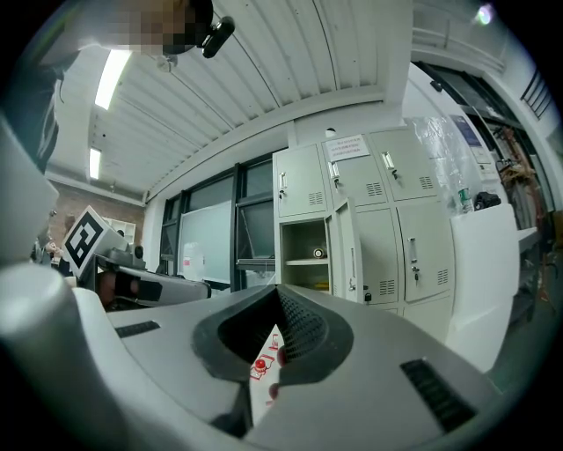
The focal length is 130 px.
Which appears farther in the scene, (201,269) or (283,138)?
(283,138)

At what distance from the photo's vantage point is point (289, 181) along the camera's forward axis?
745mm

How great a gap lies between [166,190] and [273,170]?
3356 millimetres

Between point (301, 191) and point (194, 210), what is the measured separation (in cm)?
266.7

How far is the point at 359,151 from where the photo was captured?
602 mm

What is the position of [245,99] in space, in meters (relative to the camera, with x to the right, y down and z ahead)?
(-0.403, -1.494, 1.281)

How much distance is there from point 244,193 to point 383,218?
1.864 meters

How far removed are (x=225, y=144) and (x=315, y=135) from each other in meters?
1.312

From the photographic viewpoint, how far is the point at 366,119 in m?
1.054

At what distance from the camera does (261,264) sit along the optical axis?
1499 mm

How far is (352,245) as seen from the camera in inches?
14.61

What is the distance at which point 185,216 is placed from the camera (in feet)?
8.614

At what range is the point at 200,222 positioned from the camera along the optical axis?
7.615 feet

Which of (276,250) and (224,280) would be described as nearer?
(276,250)

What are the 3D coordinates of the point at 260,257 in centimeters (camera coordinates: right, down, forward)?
(-23.1, 47.9, 168.4)

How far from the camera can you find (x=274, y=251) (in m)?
1.609

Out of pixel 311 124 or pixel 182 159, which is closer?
pixel 311 124

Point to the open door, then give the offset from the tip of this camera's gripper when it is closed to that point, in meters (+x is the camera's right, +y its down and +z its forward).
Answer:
(352, 260), offset (0.239, 0.071, 0.270)
